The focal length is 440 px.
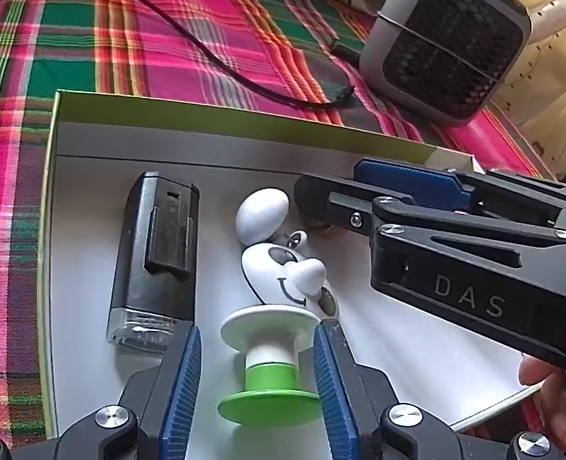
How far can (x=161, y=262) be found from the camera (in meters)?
0.134

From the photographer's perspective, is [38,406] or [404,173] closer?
[38,406]

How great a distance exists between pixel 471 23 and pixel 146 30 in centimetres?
23.7

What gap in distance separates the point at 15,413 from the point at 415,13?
332mm

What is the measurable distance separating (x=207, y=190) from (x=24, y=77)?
0.117 meters

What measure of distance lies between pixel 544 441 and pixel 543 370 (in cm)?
8.2

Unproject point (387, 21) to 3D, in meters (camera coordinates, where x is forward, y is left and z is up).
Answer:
(0.298, -0.082, 0.158)

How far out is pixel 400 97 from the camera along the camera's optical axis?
1.095ft

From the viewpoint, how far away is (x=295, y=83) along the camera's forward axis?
0.292m

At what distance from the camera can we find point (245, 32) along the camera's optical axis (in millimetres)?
316

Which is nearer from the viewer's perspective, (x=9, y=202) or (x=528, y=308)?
(x=528, y=308)

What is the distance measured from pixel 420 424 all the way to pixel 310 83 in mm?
269

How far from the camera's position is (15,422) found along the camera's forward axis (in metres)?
0.104

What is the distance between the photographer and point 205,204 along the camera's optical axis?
0.614 ft

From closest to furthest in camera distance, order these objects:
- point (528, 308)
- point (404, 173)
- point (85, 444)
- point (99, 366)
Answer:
point (85, 444), point (528, 308), point (99, 366), point (404, 173)

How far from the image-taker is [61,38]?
218 millimetres

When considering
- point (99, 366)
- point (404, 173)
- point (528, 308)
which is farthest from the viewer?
point (404, 173)

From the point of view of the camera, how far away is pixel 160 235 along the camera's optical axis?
14.1 centimetres

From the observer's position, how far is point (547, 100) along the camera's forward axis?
0.682m

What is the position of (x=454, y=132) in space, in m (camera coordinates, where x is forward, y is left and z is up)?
(0.369, -0.157, 0.088)

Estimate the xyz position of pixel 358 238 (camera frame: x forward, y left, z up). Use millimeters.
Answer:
(217, -38, -4)

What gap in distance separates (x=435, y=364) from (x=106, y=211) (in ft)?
0.526

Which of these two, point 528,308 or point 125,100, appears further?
point 125,100
